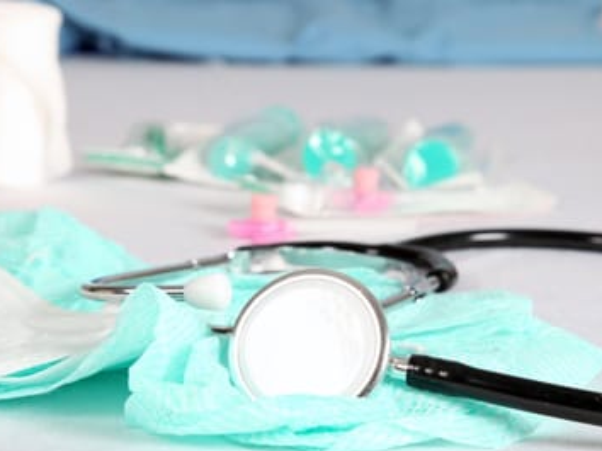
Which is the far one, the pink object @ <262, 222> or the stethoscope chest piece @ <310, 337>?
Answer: the pink object
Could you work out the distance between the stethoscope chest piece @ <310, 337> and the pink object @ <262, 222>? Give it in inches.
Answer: about 9.2 inches
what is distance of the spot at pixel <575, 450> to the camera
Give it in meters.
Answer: about 0.642 meters
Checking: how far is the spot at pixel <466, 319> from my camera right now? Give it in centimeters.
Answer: about 69.1 centimeters
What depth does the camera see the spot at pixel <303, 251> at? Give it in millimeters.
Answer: about 758 millimeters
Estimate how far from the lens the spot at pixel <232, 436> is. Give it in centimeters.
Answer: about 63.0 centimeters
